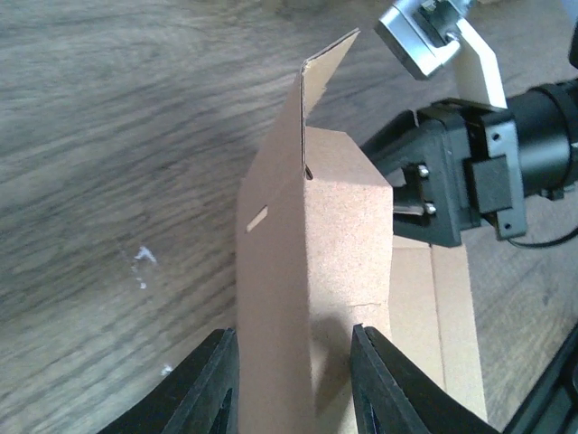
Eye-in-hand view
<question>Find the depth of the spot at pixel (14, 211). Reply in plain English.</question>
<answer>The depth at the spot at pixel (14, 211) is 6.9 inches.</answer>
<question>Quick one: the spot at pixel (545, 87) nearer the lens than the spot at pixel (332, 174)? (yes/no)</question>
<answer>no</answer>
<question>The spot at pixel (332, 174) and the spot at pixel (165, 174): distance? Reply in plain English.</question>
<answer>Straight-line distance, the spot at pixel (332, 174) to the spot at pixel (165, 174): 5.4 inches.</answer>
